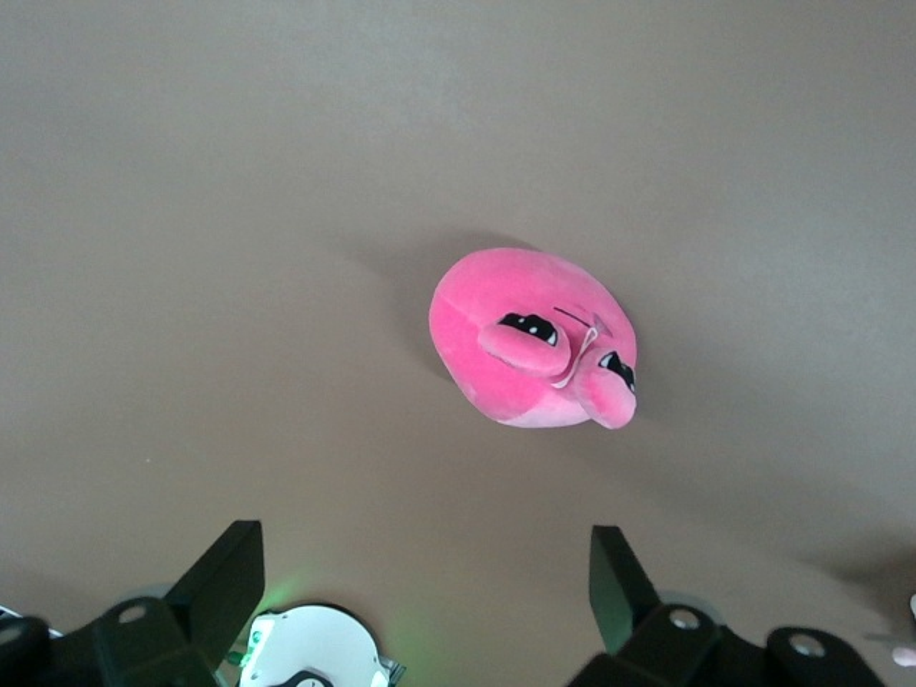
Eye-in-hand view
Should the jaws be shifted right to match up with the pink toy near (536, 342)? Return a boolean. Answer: true
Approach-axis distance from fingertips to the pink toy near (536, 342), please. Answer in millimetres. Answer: 213
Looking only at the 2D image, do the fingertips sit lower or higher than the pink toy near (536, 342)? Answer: lower
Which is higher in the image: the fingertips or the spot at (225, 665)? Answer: the fingertips
